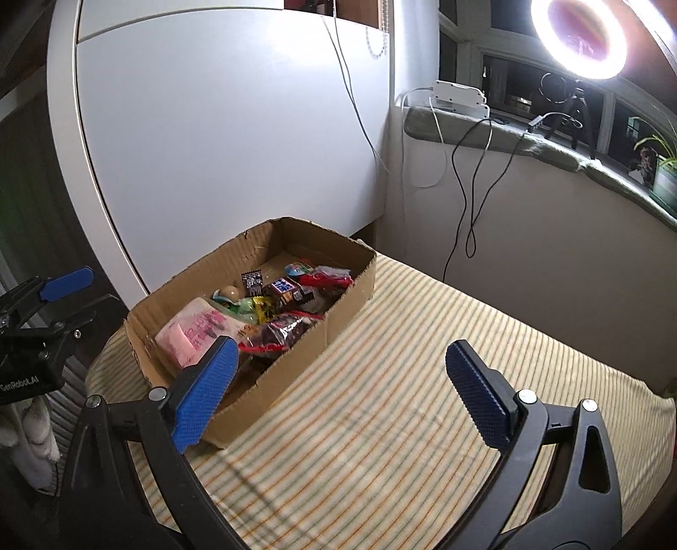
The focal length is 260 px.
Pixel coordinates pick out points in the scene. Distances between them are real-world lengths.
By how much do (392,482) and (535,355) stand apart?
0.716 ft

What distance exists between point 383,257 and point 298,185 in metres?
0.217

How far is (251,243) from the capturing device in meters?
0.346

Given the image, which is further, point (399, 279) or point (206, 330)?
point (399, 279)

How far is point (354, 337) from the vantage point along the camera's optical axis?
27.6cm

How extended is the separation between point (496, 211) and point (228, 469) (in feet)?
2.127

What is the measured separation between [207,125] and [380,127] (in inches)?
17.03

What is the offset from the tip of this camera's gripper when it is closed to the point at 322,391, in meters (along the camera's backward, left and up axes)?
(-0.097, 0.016, -0.084)

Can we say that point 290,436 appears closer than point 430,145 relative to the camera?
Yes

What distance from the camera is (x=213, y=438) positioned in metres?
0.153

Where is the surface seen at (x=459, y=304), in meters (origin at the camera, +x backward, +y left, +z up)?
(-0.302, -0.154, -0.050)

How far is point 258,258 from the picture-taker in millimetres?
360

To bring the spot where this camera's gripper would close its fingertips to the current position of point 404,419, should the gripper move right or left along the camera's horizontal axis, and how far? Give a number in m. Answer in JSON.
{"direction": "right", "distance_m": 0.059}

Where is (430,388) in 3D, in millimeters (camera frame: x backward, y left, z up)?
(-222, -90, -121)

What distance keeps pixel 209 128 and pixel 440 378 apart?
41.6 cm

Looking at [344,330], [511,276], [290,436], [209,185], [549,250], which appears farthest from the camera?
[511,276]

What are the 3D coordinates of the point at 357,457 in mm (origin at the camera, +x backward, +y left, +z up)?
(-174, -16, -161)

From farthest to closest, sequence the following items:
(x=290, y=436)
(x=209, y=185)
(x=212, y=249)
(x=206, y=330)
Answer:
(x=212, y=249), (x=209, y=185), (x=206, y=330), (x=290, y=436)

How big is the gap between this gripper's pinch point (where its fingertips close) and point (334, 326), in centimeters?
12.5

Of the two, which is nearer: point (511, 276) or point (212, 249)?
point (212, 249)

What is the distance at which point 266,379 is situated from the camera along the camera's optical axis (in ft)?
0.586

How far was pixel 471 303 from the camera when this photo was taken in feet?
0.996

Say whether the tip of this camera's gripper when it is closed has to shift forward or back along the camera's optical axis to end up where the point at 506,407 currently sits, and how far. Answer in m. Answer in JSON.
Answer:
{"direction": "back", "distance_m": 0.072}

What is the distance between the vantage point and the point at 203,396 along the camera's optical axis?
73mm

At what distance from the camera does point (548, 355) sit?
22.6 cm

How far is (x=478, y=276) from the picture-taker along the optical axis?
2.024 ft

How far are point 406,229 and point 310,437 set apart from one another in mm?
628
